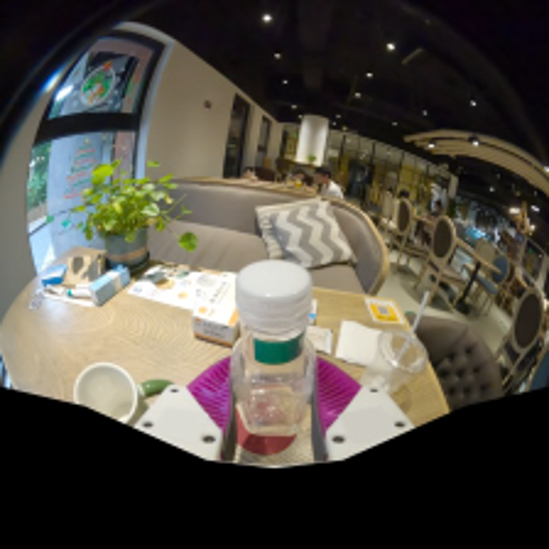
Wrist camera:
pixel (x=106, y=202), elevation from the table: 198 millimetres
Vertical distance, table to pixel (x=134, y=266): 21 millimetres
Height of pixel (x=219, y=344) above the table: 0 millimetres
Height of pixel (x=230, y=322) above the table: 52 millimetres
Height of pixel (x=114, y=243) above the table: 96 millimetres
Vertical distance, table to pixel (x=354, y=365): 0 millimetres
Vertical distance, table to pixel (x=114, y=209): 187 millimetres
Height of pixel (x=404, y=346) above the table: 105 millimetres
